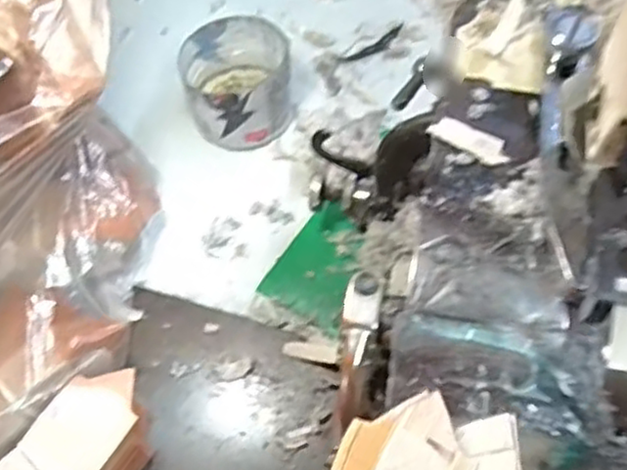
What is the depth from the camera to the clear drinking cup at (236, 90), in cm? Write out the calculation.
Edge pixels: (236, 14), (236, 151)
Real size parallel to the image plane ~ 9.0 cm
Size in pixels = 151 - 14 = 137 px
Focal length ~ 710 px
Distance = focal length * real size / size in pixels = 710 * 9.0 / 137 = 46.6 cm
